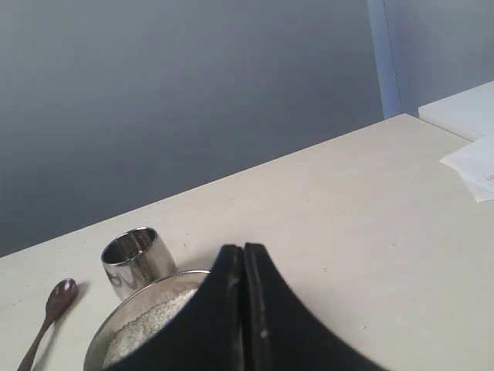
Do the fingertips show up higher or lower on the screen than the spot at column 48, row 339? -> Higher.
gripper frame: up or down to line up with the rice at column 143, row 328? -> Down.
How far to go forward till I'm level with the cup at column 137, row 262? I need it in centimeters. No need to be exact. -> 26 cm.
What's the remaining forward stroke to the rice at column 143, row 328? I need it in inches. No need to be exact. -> 8 in.
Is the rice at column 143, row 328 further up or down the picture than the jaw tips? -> Down.
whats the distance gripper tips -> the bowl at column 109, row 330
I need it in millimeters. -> 298 mm.
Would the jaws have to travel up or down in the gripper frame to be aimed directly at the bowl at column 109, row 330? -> Down.
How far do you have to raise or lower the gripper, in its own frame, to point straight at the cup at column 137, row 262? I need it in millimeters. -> 168 mm down.
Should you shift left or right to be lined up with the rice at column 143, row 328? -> Left.
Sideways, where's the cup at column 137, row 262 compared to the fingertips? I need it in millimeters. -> 114 mm to the left.
